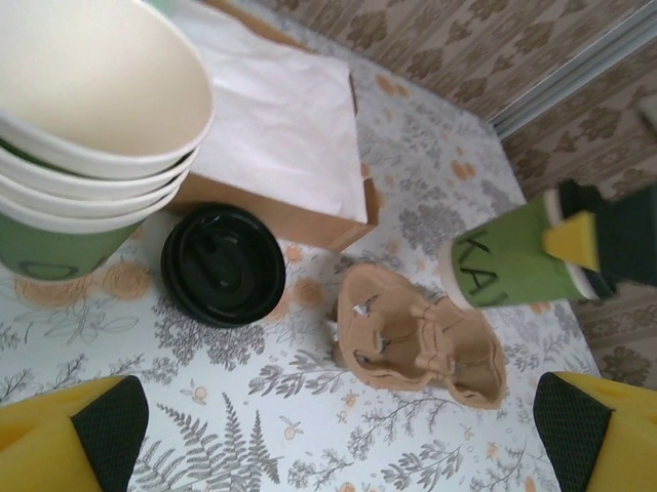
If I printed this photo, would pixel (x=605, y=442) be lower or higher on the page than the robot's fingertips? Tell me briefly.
In the photo, pixel (x=605, y=442) appears lower than the robot's fingertips.
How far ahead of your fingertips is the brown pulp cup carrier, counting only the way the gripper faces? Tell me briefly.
228 mm.
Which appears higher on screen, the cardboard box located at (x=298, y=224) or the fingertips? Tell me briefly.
The cardboard box located at (x=298, y=224) is higher in the image.
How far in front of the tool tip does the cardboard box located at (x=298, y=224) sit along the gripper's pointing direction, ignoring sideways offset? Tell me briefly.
That'd be 248 mm.
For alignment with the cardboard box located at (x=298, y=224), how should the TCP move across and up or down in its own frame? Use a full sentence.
It's 32 mm left and 61 mm down in the gripper's frame.
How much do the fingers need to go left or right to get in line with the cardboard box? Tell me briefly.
For the cardboard box: 32 mm left.
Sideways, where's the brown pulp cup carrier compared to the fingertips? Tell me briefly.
Maybe 61 mm right.
